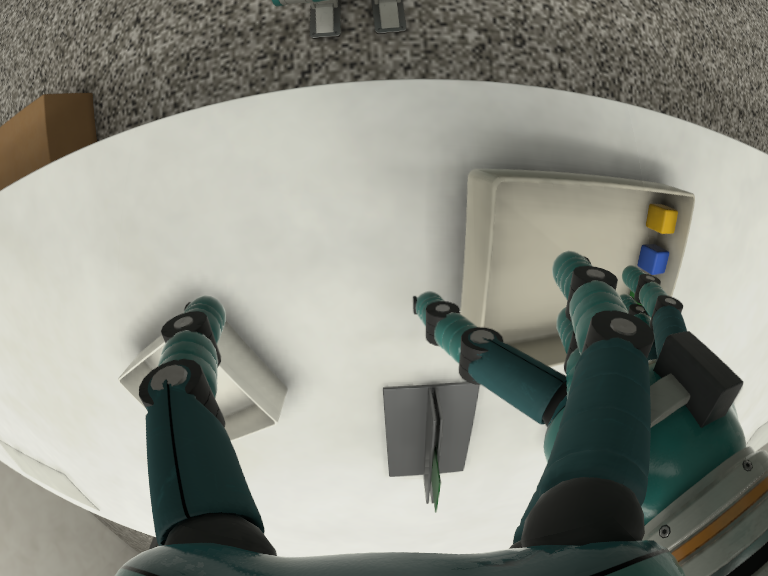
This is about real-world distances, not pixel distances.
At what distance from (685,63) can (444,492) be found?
1.793 metres

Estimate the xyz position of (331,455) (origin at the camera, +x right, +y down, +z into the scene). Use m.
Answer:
(-0.078, 0.250, 0.461)

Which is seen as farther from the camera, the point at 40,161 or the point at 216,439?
the point at 40,161

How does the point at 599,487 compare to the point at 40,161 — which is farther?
the point at 40,161

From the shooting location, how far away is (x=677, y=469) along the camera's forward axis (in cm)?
6.1

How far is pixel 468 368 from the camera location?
14.9cm

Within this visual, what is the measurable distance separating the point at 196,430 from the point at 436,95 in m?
0.292

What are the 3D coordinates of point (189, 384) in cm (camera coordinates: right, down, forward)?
(-5.0, 2.5, 7.4)

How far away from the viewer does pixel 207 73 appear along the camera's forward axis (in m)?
0.887

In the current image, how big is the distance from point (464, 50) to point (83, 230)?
110.3 centimetres

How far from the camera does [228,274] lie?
0.331m

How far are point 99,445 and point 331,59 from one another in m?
1.229

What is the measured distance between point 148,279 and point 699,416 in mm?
459

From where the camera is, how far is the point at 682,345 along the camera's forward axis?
0.078 meters

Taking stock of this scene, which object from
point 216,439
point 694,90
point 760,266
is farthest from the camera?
point 694,90

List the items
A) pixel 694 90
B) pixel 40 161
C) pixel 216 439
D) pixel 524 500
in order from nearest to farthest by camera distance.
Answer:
pixel 216 439
pixel 524 500
pixel 40 161
pixel 694 90

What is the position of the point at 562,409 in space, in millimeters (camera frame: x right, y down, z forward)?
(62, 42, 102)

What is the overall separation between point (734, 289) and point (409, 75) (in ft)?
3.348

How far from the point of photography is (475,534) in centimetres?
62.0

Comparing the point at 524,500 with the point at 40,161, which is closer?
the point at 524,500

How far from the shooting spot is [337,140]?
276 mm

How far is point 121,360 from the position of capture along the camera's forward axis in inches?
15.23

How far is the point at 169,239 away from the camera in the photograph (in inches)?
12.26
